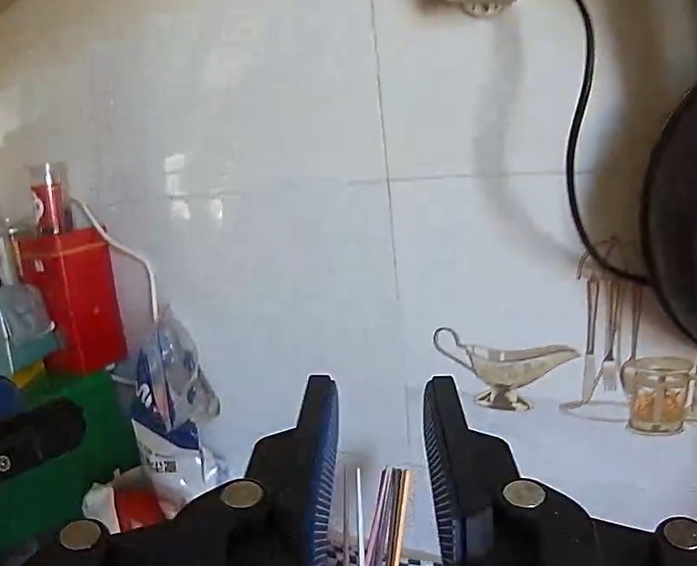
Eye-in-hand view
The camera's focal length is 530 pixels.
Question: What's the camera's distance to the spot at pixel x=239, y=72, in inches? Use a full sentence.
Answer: The z-distance from the camera to the spot at pixel x=239, y=72 is 20.2 inches.

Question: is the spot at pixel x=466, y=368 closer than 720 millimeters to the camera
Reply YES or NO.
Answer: YES

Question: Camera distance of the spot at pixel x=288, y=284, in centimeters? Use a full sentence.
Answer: In this image, the depth of the spot at pixel x=288, y=284 is roughly 54.8 centimeters.

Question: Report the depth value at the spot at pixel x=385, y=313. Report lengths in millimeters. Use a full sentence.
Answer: The distance from the camera to the spot at pixel x=385, y=313 is 503 millimeters.

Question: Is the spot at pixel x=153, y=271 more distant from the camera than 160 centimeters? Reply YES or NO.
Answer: NO

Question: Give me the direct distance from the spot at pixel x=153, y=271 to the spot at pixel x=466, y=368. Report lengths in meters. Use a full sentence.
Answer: Taking depth into account, the spot at pixel x=153, y=271 and the spot at pixel x=466, y=368 are 0.410 meters apart.

